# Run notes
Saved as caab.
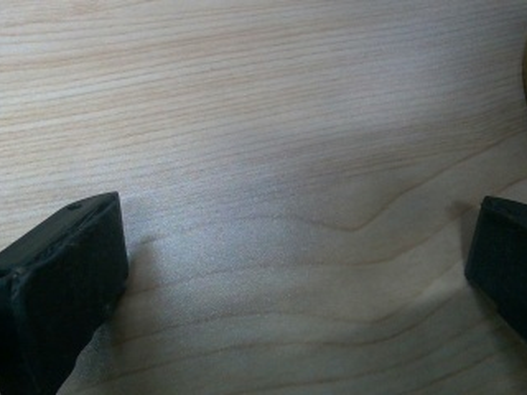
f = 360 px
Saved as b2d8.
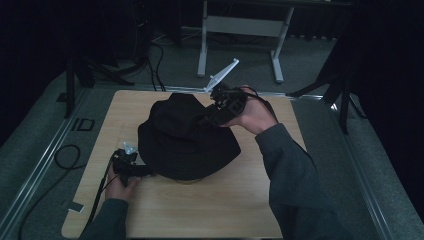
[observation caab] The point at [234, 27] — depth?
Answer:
roughly 16.9 cm
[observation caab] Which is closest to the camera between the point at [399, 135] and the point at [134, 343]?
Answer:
the point at [134, 343]
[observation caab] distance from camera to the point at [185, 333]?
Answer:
roughly 11.8 cm
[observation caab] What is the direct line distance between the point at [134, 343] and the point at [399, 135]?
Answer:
roughly 12.6 cm
